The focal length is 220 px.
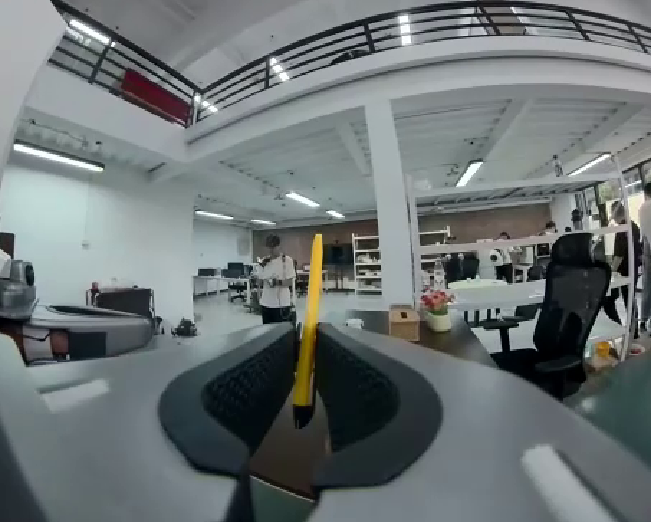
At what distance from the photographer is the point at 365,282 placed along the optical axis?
617.7 cm

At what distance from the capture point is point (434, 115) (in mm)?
1855

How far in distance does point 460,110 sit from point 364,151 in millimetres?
1365

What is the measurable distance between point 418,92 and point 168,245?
157.01 inches

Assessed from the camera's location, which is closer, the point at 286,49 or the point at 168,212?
the point at 286,49

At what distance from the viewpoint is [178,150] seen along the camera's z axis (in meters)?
2.04

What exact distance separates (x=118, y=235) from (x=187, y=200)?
1406 mm

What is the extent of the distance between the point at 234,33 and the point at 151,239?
3.62 metres

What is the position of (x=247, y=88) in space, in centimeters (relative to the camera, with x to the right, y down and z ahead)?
(-92.9, -206.6, 199.2)

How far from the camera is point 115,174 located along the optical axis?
83.92 inches

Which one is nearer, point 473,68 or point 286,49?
point 473,68

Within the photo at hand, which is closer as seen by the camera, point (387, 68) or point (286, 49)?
point (387, 68)

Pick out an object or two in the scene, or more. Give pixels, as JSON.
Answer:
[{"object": "yellow utility knife", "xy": [311, 311]}]

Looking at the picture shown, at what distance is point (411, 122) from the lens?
6.585 feet

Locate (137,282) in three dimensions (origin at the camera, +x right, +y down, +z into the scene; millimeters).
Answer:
(-2816, 432, 2620)

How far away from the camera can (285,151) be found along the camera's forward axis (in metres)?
2.59

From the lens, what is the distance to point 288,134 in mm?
1764

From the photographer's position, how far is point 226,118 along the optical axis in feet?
5.82
